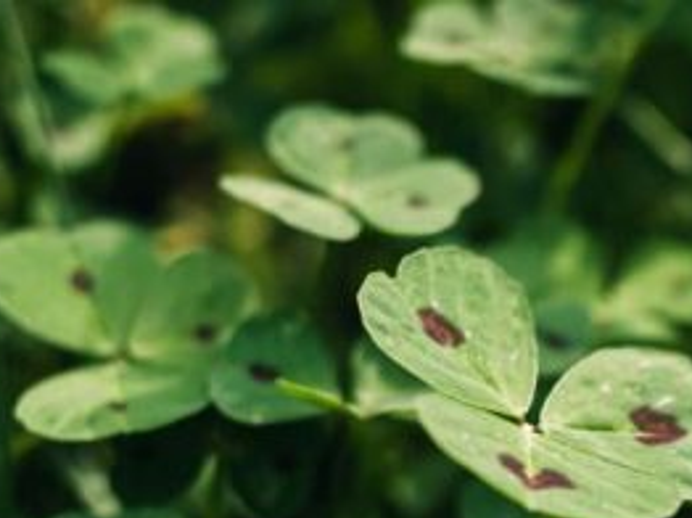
Q1. Looking at this picture, how long is the small leaf located at [112, 400]?
A1. 1.8 cm

Q2. Report the point-to-point distance between the sunlit leaf located at [268, 368] and the shamrock located at [582, 421].
A2. 3.5 cm

